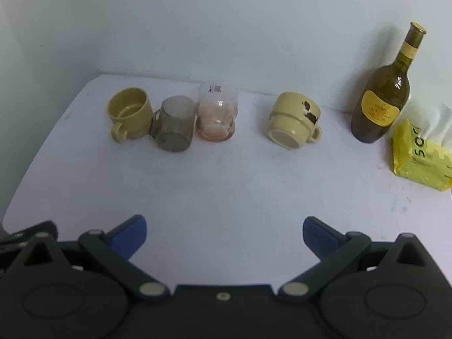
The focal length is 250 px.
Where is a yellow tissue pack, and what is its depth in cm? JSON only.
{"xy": [421, 157], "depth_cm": 36.8}
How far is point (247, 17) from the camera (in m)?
0.379
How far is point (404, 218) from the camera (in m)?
0.393
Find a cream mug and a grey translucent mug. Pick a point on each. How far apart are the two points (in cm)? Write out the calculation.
Cream mug: at (294, 124), depth ≈ 40.8 cm
Grey translucent mug: at (174, 128), depth ≈ 41.5 cm
Gap across the image ≈ 20.4 cm
Depth gap = 41.5 - 40.8 = 0.7 cm
Distance = sqrt(gap across the image^2 + depth gap^2) = sqrt(20.4^2 + 0.7^2) = 20.4 cm
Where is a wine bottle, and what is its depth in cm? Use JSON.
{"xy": [382, 101], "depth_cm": 36.4}
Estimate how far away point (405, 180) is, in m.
0.422
